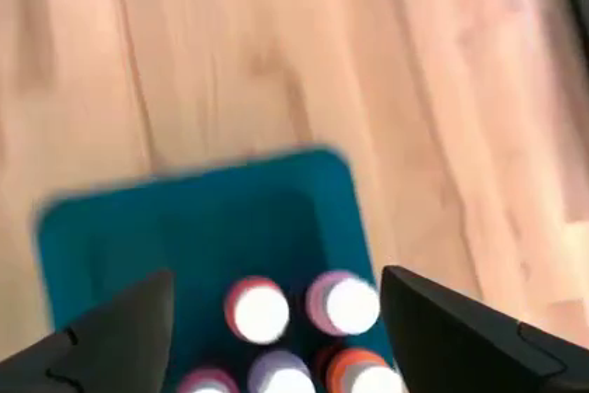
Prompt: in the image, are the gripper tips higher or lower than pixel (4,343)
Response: Higher

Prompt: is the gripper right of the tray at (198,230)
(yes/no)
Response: Yes

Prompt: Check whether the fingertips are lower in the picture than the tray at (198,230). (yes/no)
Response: Yes

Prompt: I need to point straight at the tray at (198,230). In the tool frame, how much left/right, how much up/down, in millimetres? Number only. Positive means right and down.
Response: (-44, 70)

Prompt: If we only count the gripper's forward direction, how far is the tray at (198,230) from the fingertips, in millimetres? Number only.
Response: 203

